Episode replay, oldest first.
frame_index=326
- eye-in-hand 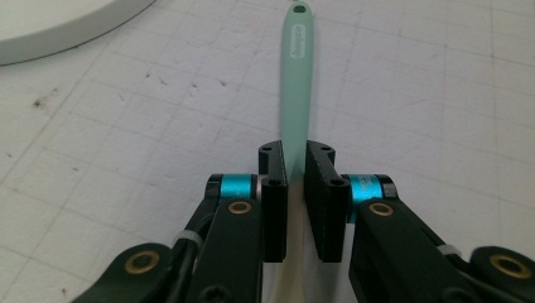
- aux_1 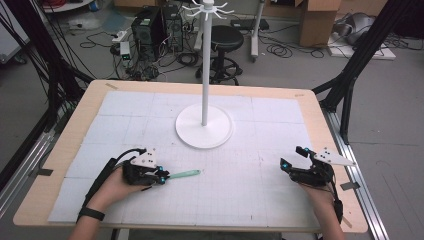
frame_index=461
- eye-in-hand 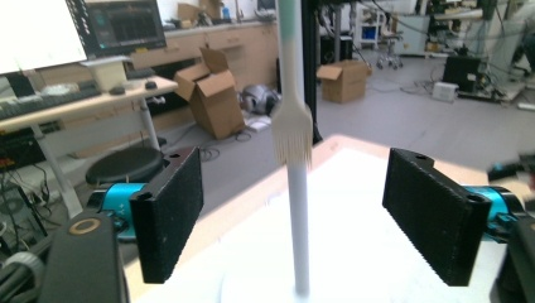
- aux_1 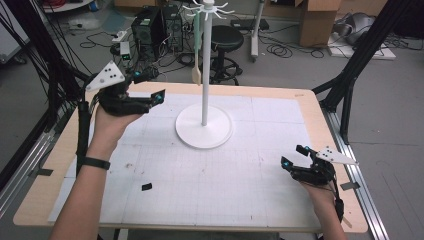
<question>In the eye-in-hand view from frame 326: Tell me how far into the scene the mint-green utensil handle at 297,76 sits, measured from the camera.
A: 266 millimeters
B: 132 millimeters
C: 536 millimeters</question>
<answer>B</answer>
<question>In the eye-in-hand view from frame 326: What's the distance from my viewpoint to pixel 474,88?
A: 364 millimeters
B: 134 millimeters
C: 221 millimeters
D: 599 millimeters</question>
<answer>B</answer>
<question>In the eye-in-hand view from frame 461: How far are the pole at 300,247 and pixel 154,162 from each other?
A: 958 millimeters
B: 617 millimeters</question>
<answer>A</answer>
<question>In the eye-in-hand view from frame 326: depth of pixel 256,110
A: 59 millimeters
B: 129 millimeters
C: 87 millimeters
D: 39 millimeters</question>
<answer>B</answer>
